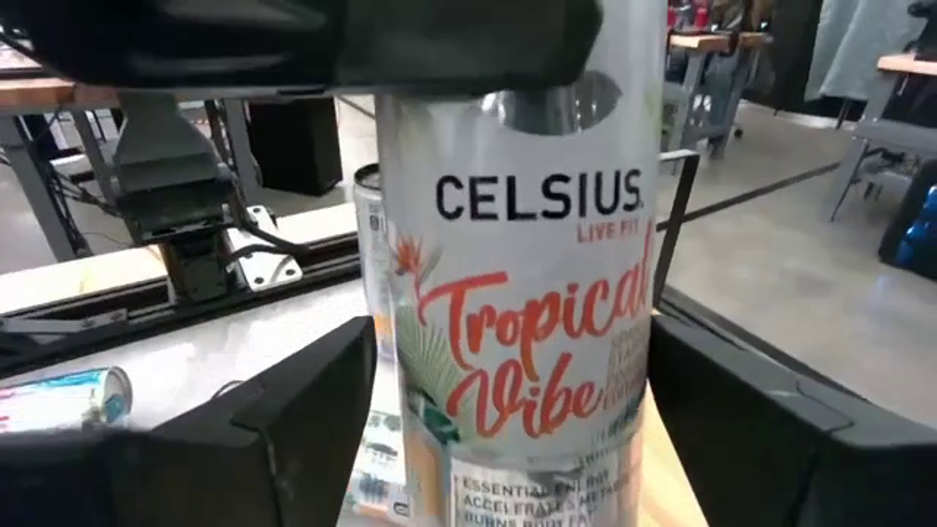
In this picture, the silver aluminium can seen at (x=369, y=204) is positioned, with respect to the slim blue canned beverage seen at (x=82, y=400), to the right.
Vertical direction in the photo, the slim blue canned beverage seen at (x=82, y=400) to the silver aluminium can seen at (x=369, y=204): up.
